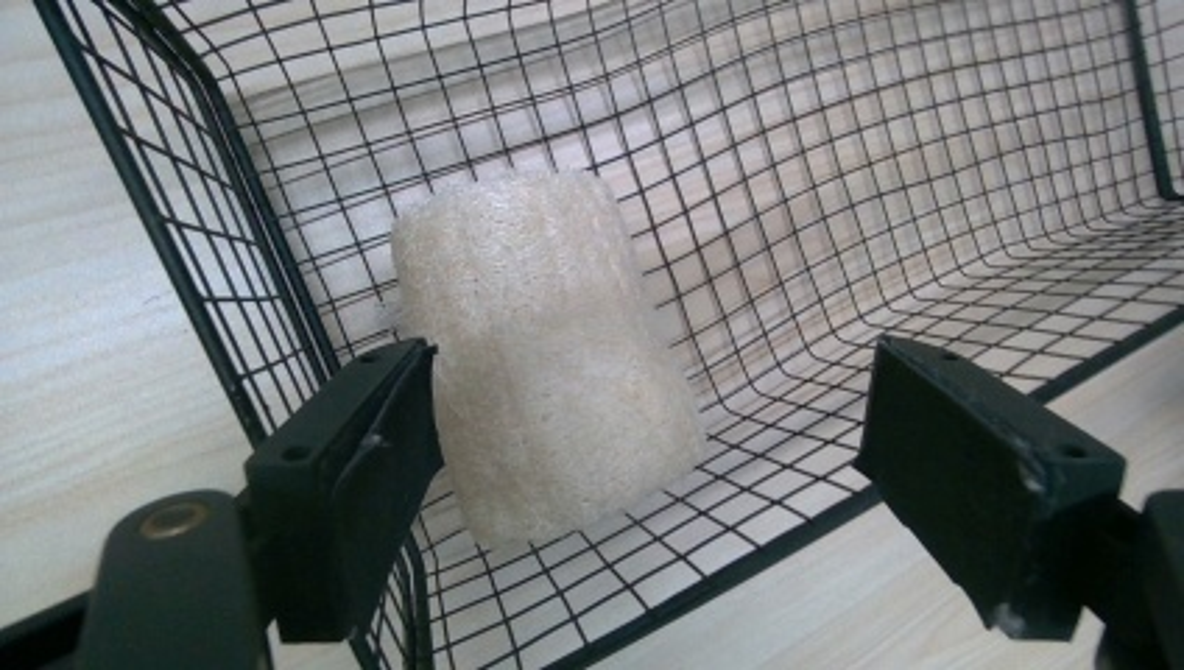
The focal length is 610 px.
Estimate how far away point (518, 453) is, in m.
0.13
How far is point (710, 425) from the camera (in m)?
0.21
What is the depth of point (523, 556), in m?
0.19
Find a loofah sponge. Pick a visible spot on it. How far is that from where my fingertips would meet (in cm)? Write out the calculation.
Where the fingertips would meet: at (647, 370), depth ≈ 11.2 cm
Loofah sponge: at (540, 358), depth ≈ 13.0 cm
Forward = object depth - fingertip depth = 13.0 - 11.2 = 1.8 cm
Right of the fingertips ≈ -2.1 cm
Down from the fingertips ≈ -0.1 cm
Distance = sqrt(forward^2 + right^2 + down^2) = sqrt(1.8^2 + (-2.1)^2 + (-0.1)^2) = 2.8 cm
